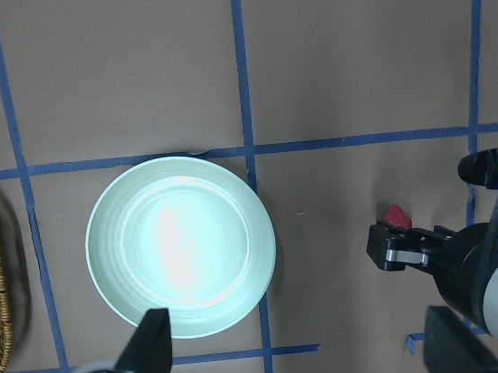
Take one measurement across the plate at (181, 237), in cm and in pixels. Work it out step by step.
Actual size ≈ 19.8 cm
Edge pixels: (91, 217), (271, 275)
Size in pixels = √((271 − 91)² + (275 − 217)²) = 189 px
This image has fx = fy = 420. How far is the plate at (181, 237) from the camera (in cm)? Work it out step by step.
Depth = focal length × actual size / size in pixels = 420 × 19.8 / 189 = 44.0 cm
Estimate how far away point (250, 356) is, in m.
0.503
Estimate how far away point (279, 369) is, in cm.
50.8
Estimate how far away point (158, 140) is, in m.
0.442
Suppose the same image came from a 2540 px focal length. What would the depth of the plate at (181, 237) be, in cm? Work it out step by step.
Depth = focal length × actual size / size in pixels = 2540 × 19.8 / 189 = 266.1 cm
